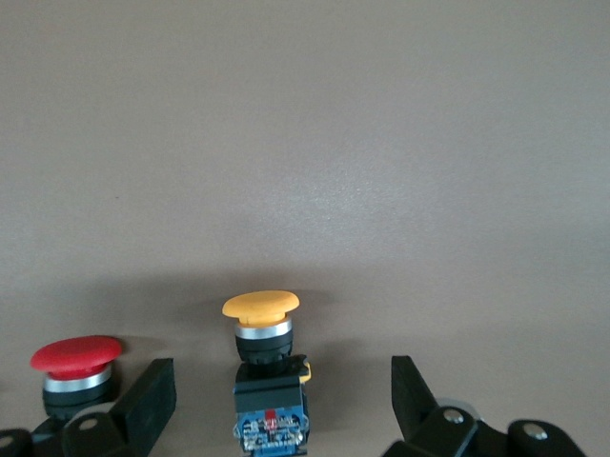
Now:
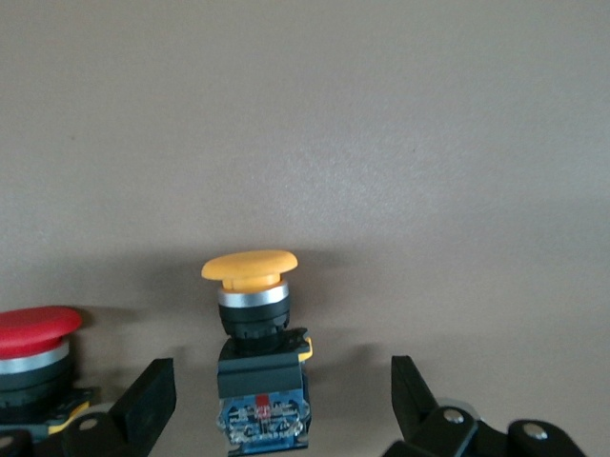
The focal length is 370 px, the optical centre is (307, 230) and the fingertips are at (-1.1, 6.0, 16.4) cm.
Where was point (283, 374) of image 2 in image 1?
[287, 393]
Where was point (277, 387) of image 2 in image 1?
[282, 404]
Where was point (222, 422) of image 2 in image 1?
[238, 432]
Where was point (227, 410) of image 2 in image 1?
[241, 423]
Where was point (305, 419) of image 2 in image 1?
[305, 430]
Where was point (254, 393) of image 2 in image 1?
[264, 408]
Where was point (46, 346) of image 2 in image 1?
[94, 370]
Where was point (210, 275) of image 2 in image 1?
[229, 313]
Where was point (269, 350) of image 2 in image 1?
[276, 374]
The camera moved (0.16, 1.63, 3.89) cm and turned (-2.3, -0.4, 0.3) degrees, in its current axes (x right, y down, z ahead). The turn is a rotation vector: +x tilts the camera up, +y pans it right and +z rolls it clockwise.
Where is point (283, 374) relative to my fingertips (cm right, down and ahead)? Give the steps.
Match in image 1: (287, 393)
Lens distortion: small
With the camera's turn undone = (287, 393) rotated by (2.3, 0.4, -0.3) degrees = (291, 376)
Shift in x = 291 - 283 = 8 px, too small to triangulate
Depth ≈ 15.0 cm
Right of the camera = (x - centre x) · depth / focal length = (283 - 307) · 15.0 / 370 = -1.0 cm
Down from the camera = (y - centre y) · depth / focal length = (374 - 230) · 15.0 / 370 = 5.8 cm
From the fingertips = (right, down, depth) - fingertips = (-1.0, 5.8, 15.0) - (-1.1, 6.0, 16.4) = (0.1, -0.2, -1.4) cm
Between the fingers? yes
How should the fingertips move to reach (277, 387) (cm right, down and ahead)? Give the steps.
Match in image 1: (282, 404)
Lens distortion: small, but there's too little parallax to triangulate reliably
Depth ≈ 14.9 cm
Right of the camera = (x - centre x) · depth / focal length = (277 - 307) · 14.9 / 370 = -1.2 cm
Down from the camera = (y - centre y) · depth / focal length = (387 - 230) · 14.9 / 370 = 6.3 cm
From the fingertips = (right, down, depth) - fingertips = (-1.2, 6.3, 14.9) - (-1.1, 6.0, 16.4) = (-0.1, 0.3, -1.5) cm
Between the fingers? yes
